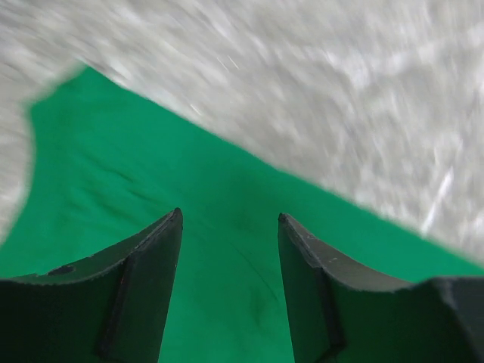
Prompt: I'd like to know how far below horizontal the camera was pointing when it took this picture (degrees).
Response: Roughly 78°.

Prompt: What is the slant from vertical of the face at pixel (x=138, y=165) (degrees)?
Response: Roughly 88°.

